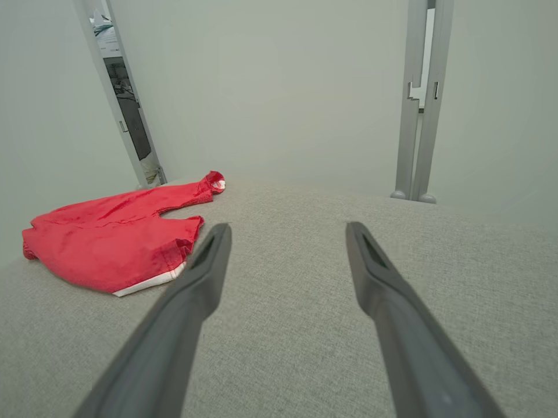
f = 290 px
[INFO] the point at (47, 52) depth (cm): 73.3
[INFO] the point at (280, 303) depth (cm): 27.8
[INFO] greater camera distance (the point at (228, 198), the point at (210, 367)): point at (228, 198)
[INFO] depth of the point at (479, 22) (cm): 52.6
